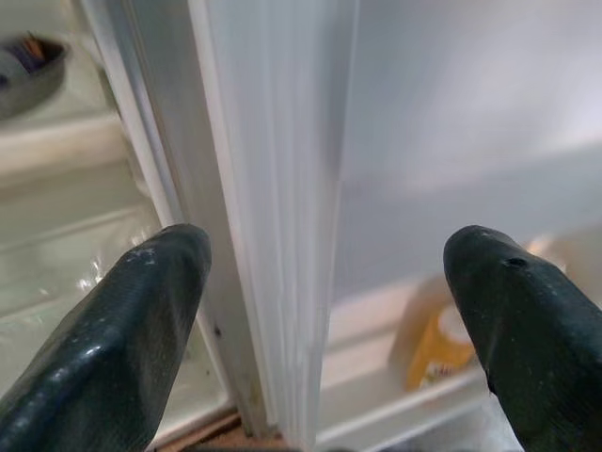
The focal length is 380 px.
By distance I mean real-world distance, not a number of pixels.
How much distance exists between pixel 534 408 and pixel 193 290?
0.236 ft

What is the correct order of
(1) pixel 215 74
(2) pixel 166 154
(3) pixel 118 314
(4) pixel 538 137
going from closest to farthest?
(3) pixel 118 314, (1) pixel 215 74, (2) pixel 166 154, (4) pixel 538 137

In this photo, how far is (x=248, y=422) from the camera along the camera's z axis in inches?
18.43

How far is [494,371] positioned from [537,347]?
0.017 meters

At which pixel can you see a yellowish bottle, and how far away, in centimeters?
(438, 344), 39.2 centimeters

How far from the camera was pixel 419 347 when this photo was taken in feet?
1.363

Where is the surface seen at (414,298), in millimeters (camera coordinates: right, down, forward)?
(112, 74, 383)

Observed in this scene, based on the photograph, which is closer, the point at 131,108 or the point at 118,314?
the point at 118,314

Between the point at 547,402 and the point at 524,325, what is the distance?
1.3 centimetres

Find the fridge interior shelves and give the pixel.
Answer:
(66, 207)

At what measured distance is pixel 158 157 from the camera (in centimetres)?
19.6

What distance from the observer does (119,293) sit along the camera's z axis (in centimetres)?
6.4

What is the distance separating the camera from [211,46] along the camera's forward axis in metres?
0.114

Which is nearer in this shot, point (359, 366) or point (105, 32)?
point (105, 32)

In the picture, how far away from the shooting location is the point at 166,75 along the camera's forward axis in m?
0.162

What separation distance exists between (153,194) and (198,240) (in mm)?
128

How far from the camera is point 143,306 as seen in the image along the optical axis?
2.51 inches

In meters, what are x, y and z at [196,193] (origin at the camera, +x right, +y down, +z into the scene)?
(-0.060, -0.018, 0.214)

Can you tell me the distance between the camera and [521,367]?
6.9 centimetres
